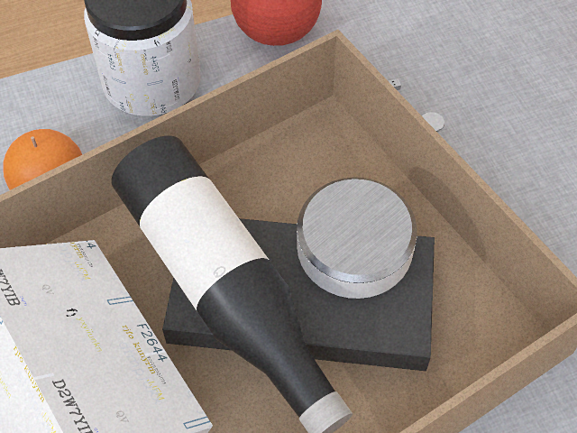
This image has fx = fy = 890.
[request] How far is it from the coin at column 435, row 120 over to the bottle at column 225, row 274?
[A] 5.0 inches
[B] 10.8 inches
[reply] B
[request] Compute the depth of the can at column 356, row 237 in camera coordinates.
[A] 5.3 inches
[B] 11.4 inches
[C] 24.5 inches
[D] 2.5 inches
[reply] C
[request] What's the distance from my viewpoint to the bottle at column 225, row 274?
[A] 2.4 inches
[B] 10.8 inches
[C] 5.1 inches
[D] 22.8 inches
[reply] D
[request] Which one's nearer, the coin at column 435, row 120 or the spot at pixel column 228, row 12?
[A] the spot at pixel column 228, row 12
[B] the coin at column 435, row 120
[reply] B
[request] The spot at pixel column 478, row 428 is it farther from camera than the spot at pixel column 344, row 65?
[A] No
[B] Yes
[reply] A
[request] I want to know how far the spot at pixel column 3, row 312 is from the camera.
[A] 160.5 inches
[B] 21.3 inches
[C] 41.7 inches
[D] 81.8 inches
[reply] B
